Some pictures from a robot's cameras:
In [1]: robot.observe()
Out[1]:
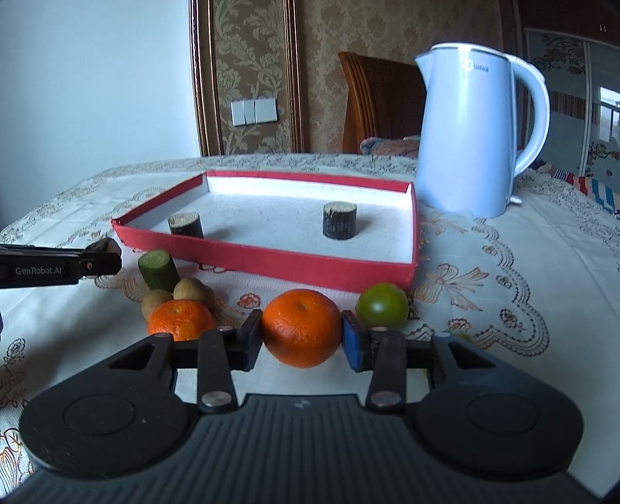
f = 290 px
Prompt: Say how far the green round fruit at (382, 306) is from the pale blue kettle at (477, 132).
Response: 27.8 cm

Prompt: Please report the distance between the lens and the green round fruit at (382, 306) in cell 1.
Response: 16.8 cm

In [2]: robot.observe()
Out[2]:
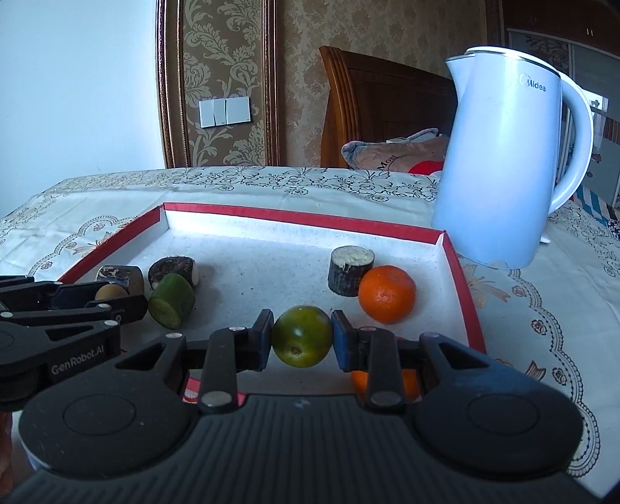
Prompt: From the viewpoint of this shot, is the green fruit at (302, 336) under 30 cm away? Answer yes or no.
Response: Yes

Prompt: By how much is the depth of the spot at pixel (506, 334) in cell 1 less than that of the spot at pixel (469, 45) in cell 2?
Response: 138.1 cm

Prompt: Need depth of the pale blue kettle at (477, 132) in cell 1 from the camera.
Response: 29.4 cm

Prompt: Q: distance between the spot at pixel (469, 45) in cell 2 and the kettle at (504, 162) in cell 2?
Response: 224.6 cm

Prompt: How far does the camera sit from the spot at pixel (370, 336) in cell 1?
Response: 9.9 cm

